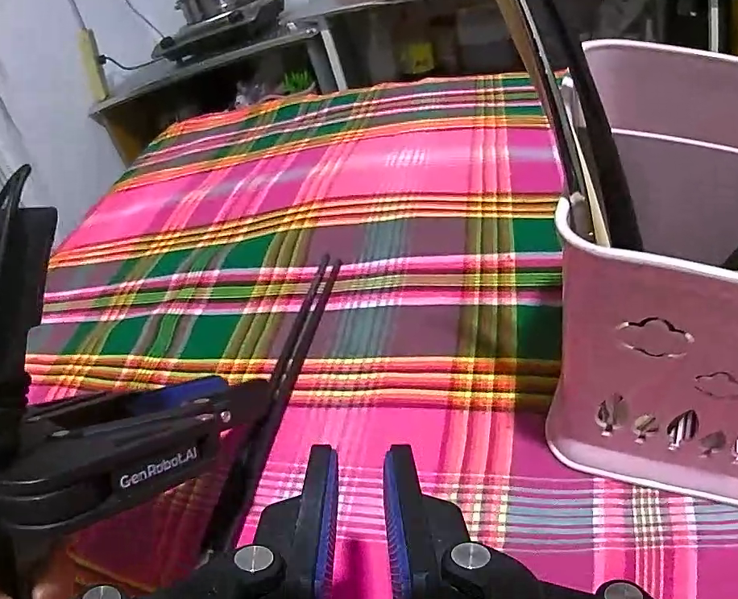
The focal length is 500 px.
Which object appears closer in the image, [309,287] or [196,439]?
[196,439]

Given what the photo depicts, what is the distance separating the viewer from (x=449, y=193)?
338 millimetres

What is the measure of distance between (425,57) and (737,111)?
55.80 inches

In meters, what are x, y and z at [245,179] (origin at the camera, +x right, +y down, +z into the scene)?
(-0.114, -0.113, 0.445)

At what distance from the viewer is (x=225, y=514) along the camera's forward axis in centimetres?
20.0

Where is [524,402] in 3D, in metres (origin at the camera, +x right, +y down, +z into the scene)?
(0.070, 0.045, 0.211)

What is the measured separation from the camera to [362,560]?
0.17 metres

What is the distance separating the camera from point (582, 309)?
0.442ft

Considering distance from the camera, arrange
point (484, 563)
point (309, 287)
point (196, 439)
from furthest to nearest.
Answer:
point (309, 287) > point (196, 439) > point (484, 563)

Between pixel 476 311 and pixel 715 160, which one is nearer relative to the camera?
pixel 715 160

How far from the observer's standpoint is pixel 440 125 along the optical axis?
430mm

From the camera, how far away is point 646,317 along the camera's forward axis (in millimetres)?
121

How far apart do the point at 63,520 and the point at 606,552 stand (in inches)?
7.18

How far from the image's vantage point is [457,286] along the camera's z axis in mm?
274

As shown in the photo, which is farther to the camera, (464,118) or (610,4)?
(610,4)

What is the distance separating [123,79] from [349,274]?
57.84 inches

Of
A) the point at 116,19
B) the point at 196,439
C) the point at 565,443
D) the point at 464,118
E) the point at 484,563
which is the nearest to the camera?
the point at 484,563

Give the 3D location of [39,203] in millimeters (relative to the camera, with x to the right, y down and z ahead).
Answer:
(-897, -282, 1128)

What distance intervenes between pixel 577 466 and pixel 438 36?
4.775ft

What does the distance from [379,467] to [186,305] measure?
7.46 inches

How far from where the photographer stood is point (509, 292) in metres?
0.26

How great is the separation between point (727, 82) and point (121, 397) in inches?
11.58

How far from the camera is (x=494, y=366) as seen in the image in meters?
0.23
